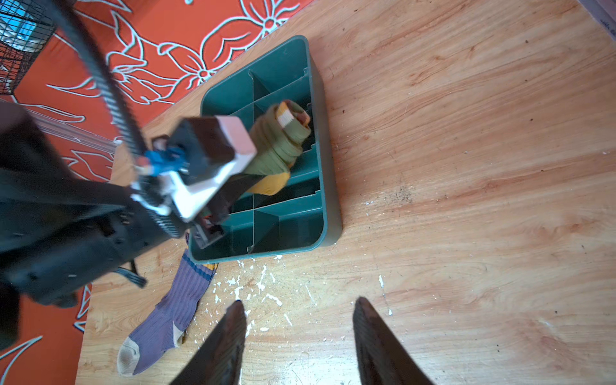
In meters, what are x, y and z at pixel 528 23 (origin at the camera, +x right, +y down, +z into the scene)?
(0.278, -0.185, 0.262)

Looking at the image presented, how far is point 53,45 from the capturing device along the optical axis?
19.66 inches

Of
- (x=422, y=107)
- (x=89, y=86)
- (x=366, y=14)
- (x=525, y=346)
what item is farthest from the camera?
(x=89, y=86)

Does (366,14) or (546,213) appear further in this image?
(366,14)

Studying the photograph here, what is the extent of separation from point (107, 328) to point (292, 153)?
0.680 meters

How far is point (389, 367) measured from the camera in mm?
60

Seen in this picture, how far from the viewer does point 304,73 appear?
15.06 inches

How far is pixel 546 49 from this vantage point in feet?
0.810

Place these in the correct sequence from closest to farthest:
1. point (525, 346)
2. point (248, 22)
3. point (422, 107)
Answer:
point (525, 346)
point (422, 107)
point (248, 22)

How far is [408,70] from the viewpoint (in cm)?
32.2

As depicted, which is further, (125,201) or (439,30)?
(439,30)

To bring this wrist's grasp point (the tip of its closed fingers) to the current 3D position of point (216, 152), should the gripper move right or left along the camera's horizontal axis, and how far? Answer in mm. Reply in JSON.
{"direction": "left", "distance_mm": 50}

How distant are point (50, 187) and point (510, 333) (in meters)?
0.385

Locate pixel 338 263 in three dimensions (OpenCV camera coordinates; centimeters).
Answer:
(5.3, 10.2, 30.3)

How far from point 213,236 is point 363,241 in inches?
7.65

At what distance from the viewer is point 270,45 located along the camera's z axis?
1.629ft

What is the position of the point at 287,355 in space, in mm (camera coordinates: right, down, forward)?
(-19, 226, 305)

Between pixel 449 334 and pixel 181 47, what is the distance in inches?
28.76

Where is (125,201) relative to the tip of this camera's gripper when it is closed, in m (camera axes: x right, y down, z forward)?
(-0.138, -0.039, 0.077)

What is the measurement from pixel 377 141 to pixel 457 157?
3.95 inches

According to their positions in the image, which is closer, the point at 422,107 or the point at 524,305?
the point at 524,305

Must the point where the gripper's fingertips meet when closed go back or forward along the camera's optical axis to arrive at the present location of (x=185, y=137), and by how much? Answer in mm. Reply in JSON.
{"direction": "forward", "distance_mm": 33}

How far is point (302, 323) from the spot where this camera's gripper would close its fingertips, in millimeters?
251

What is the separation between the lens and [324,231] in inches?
9.23

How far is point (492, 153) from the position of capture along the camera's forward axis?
0.248 meters

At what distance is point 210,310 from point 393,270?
12.96 inches

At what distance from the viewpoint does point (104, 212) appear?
16.3cm
